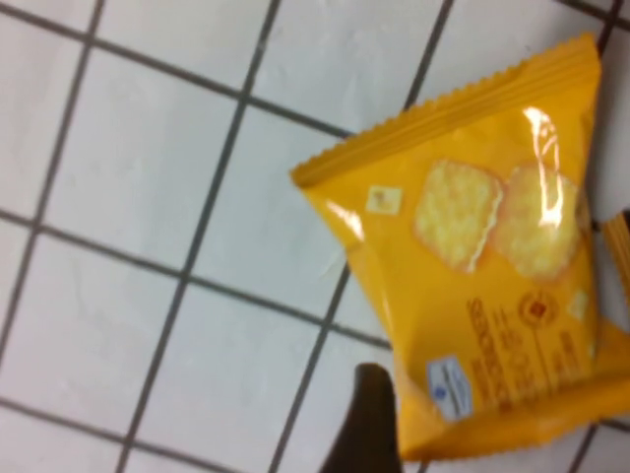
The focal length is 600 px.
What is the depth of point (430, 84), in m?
0.155
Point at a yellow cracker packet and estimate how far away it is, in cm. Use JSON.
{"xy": [492, 286], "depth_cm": 14.8}
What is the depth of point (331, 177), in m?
0.150
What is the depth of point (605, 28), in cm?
15.3
